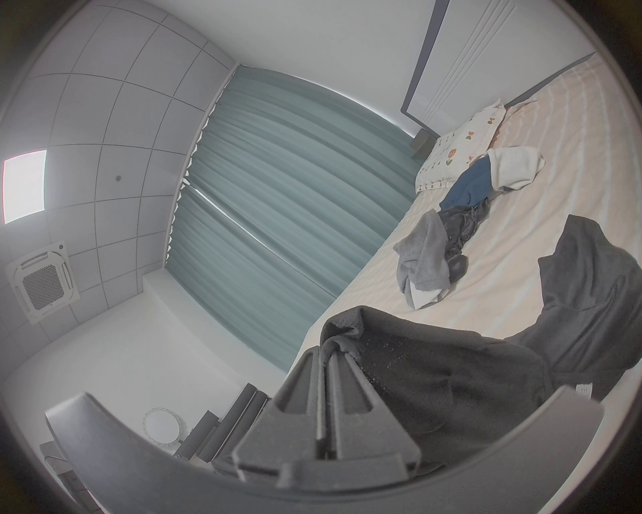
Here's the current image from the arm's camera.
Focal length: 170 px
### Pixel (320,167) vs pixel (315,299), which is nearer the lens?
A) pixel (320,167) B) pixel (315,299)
A) pixel (320,167)

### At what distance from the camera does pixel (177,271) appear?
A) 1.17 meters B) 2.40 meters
B) 2.40 meters

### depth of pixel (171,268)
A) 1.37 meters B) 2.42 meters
B) 2.42 meters

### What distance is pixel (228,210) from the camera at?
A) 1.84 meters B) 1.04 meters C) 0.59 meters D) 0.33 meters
A) 1.84 meters

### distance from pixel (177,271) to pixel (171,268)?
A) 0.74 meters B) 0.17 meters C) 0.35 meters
B) 0.17 meters

